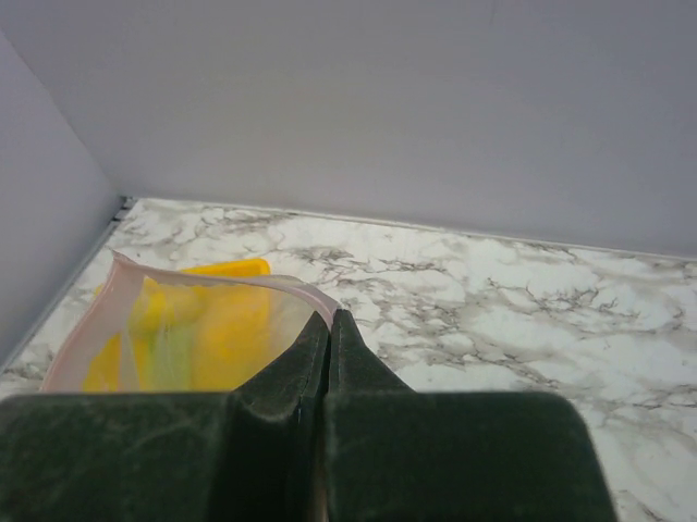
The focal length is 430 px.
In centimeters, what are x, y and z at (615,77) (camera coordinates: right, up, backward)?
(28.4, 19.9, -45.3)

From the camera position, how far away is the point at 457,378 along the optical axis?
0.534 m

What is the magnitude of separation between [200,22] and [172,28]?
0.145 feet

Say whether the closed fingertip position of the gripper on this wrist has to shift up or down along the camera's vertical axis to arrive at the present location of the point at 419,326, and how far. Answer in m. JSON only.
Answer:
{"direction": "down", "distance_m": 0.067}

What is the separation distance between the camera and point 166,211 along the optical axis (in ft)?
2.556

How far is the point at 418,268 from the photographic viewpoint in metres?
0.647

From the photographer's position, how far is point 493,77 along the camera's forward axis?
0.485 m

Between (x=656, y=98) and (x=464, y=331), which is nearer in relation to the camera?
(x=656, y=98)

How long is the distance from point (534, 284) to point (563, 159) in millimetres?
176

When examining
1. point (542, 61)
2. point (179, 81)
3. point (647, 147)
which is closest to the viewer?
point (542, 61)

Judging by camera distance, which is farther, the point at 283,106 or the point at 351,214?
the point at 351,214

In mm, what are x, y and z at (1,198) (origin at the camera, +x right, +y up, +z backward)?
(-512, 95, -619)

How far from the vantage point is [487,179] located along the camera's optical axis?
605 mm

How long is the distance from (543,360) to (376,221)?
0.331m

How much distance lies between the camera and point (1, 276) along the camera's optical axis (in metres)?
0.630

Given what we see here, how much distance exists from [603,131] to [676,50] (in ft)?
0.336

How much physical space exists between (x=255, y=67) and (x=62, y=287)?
1.581ft

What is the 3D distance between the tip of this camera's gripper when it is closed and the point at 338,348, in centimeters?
4.3

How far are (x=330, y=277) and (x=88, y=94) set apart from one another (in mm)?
468

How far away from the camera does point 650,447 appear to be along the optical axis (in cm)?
46.5

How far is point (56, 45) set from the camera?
592 mm

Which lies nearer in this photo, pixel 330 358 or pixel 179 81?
pixel 330 358

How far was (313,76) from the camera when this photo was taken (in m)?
0.540

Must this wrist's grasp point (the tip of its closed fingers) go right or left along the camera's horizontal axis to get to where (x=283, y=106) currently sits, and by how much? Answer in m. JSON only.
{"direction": "left", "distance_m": 0.087}

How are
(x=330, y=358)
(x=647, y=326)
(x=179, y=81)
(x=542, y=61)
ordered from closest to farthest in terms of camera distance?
(x=330, y=358)
(x=542, y=61)
(x=647, y=326)
(x=179, y=81)

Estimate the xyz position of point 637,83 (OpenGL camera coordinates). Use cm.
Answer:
(30.7, 19.3, -45.3)

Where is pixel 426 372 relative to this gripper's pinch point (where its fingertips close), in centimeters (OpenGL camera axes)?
(10.1, -11.9, -39.4)
